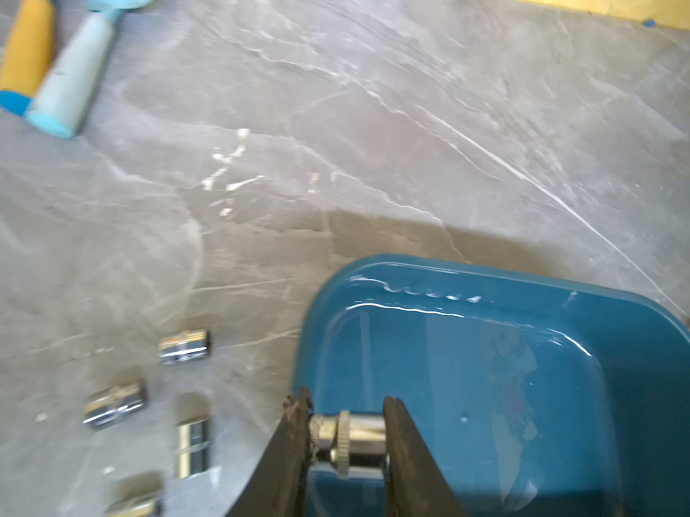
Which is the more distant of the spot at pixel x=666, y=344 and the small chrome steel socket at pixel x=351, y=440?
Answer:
the spot at pixel x=666, y=344
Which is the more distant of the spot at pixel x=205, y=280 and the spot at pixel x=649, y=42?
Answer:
the spot at pixel x=649, y=42
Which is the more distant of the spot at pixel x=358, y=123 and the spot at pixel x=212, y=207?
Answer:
the spot at pixel x=358, y=123
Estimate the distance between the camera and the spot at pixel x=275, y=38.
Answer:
271 mm
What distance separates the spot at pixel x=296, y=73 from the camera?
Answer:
264 mm
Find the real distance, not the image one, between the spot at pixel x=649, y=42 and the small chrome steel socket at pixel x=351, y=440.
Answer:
574 mm
